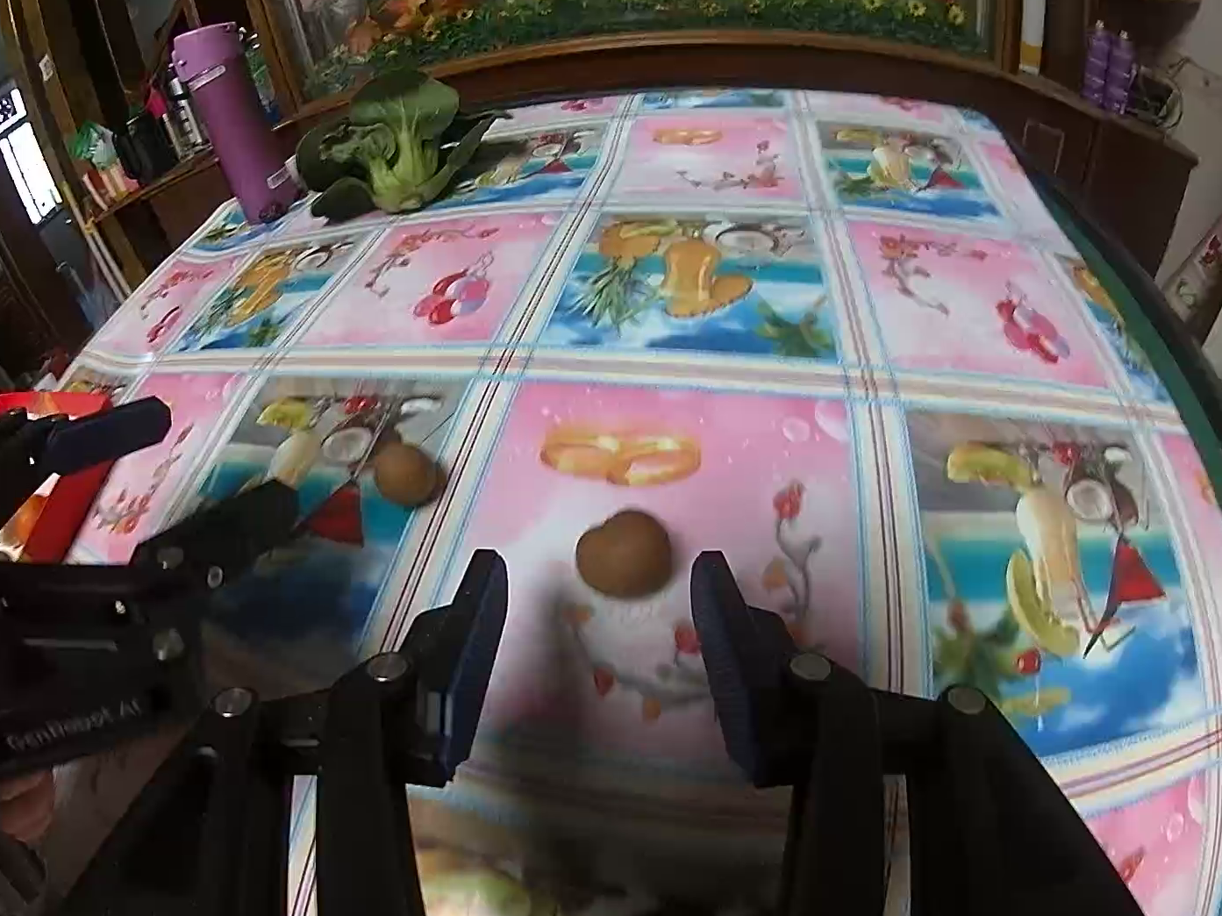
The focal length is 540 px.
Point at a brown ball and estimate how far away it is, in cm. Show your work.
Pixel: (626, 553)
Endpoints: (586, 582), (667, 533)
Span in pixels = sqrt((667 - 586)^2 + (582 - 533)^2) = 95 px
Physical span: about 2.4 cm
Distance from the camera = focal length * physical span / span in pixels = 540 * 2.4 / 95 = 13.6 cm
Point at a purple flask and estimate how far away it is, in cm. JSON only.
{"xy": [211, 66], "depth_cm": 30.1}
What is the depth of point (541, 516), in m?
0.165
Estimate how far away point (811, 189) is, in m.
0.292
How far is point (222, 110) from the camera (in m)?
0.336
